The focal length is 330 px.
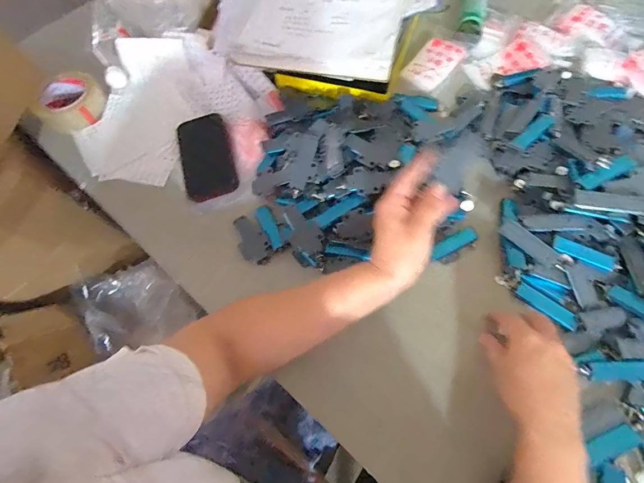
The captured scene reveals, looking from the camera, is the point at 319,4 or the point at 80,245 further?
the point at 80,245

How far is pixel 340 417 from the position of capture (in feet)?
1.225

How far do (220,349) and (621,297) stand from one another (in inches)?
18.54

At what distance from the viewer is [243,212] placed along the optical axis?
0.495 meters

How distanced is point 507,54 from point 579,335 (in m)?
0.480

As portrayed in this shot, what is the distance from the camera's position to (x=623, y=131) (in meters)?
0.498

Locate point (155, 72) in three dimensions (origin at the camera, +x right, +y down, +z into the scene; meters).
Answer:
(-0.311, -0.315, 0.624)

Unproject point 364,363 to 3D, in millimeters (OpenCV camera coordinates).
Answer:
(50, 143, 392)

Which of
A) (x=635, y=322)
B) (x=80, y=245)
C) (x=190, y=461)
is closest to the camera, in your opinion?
(x=190, y=461)

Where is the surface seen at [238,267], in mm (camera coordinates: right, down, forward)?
(-116, 37, 469)

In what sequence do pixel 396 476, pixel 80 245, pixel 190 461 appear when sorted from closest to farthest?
pixel 190 461 < pixel 396 476 < pixel 80 245

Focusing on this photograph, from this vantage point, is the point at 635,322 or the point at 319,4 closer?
the point at 635,322

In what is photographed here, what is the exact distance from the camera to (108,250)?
757 millimetres

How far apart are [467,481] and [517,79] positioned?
590 millimetres

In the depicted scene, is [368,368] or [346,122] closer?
[368,368]

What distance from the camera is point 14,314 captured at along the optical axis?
2.141 feet

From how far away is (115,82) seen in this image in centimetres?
62.2

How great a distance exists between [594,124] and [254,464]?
71.8 cm

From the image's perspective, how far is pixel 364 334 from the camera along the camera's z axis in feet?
1.308

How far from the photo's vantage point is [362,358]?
1.289 feet

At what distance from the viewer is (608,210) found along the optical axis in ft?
1.365

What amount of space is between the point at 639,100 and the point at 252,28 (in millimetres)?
626

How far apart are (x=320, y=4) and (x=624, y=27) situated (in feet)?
1.795
